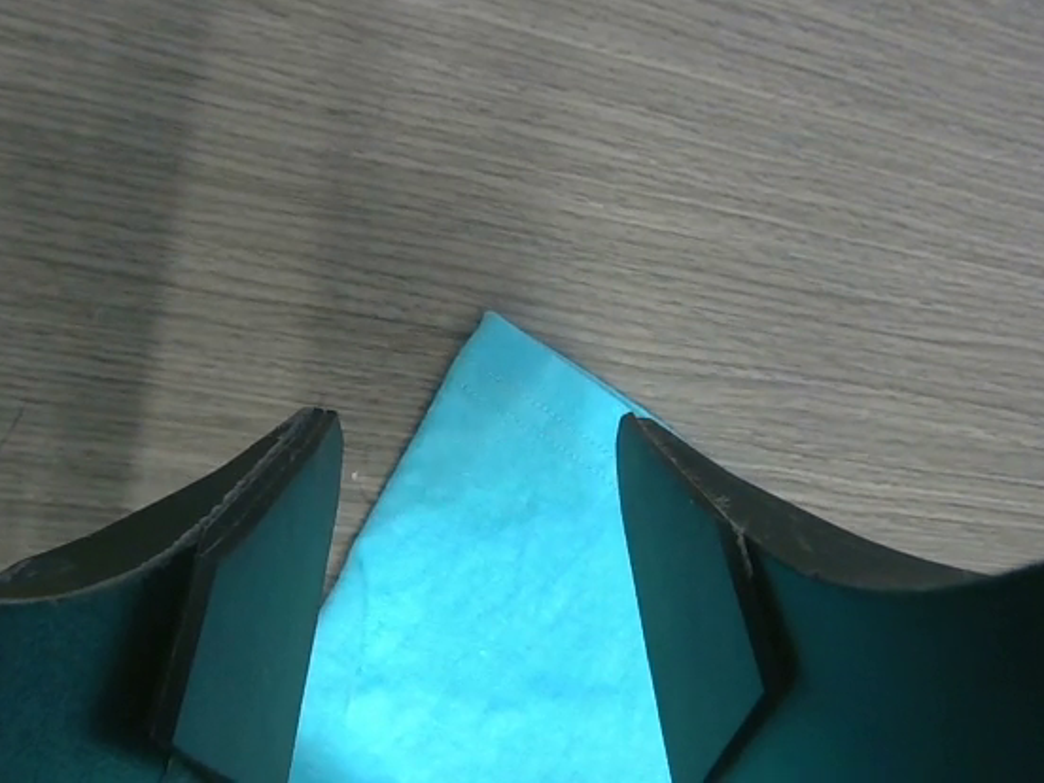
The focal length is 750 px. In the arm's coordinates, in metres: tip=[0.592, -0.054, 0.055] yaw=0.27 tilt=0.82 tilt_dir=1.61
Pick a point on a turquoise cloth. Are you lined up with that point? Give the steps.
Turquoise cloth: at (477, 659)
Going straight down, the gripper lands at: (448, 398)
Gap right in the image ~ 0.008 m
Gap up in the image ~ -0.068 m
Image right, in the arm's axes = (cos(yaw), sin(yaw)) = (cos(0.27), sin(0.27)) = (0.964, 0.267)
Image up, in the arm's axes = (-sin(yaw), cos(yaw)) = (-0.267, 0.964)
Move = gap right * image right + gap up * image up = 0.008 * (0.964, 0.267) + (-0.068) * (-0.267, 0.964) = (0.026, -0.063) m
New position = tip + move = (0.592, -0.054) + (0.026, -0.063) = (0.618, -0.117) m
Distance to move = sqrt(0.026**2 + (-0.063)**2) = 0.068 m
Lined up (within 0.02 m)? 0.068 >= 0.02, so no
